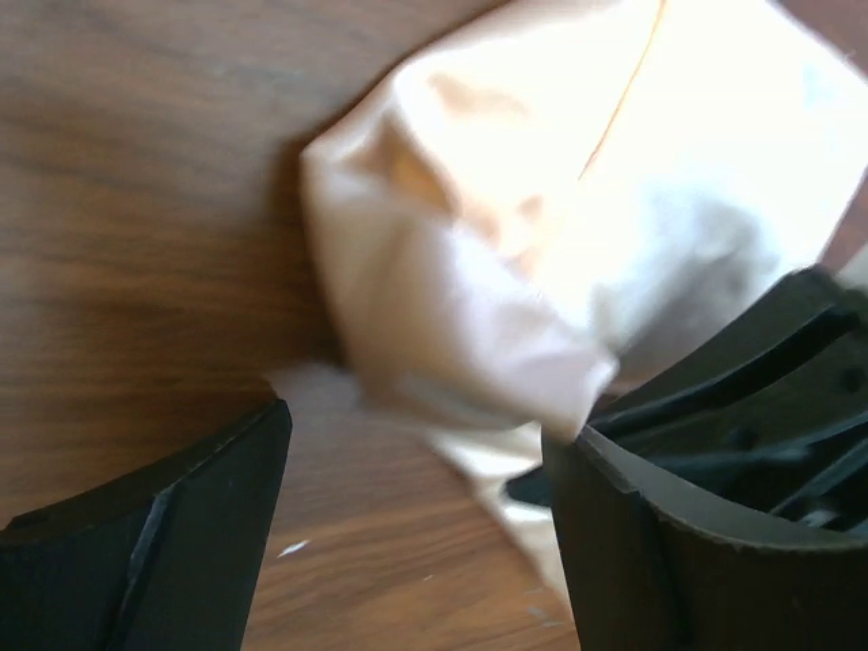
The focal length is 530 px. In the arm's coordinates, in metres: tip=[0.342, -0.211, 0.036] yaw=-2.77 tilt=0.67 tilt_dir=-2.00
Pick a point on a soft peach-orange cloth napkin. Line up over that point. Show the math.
Soft peach-orange cloth napkin: pixel (574, 186)
Spot straight below the gripper: (378, 382)
Offset right in the picture ≈ 0.073 m
Offset up in the picture ≈ 0.055 m
Picture right, in the arm's axes = (cos(yaw), sin(yaw)) = (cos(-2.77), sin(-2.77)) = (-0.932, -0.363)
Picture up, in the arm's axes = (-sin(yaw), cos(yaw)) = (0.363, -0.932)
Move = offset right × picture right + offset up × picture up = 0.073 × (-0.932, -0.363) + 0.055 × (0.363, -0.932) = (-0.048, -0.078) m
Goal = tip + move = (0.342, -0.211) + (-0.048, -0.078) = (0.294, -0.289) m
Length of the move = √((-0.048)² + (-0.078)²) = 0.092 m
Lined up before moving (within 0.02 m)? 0.092 ≥ 0.02, so no
